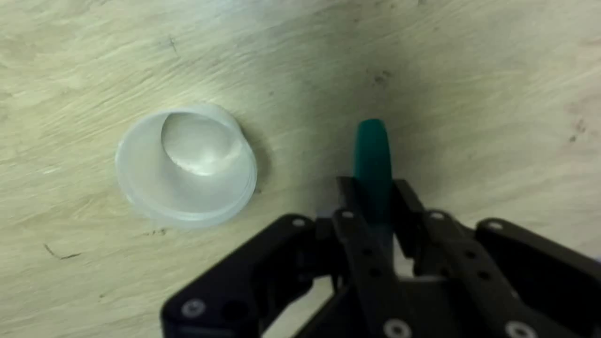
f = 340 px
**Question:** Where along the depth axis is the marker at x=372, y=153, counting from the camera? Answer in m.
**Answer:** ~0.160 m

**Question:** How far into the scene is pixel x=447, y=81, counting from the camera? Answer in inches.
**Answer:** ~14.2 in

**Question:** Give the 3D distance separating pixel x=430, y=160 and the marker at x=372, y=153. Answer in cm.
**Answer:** ~26.5 cm

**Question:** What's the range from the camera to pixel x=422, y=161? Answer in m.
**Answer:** ~0.399 m

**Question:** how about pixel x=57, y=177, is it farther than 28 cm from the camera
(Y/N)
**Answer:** Y

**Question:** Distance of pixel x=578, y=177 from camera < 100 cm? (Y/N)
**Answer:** Y

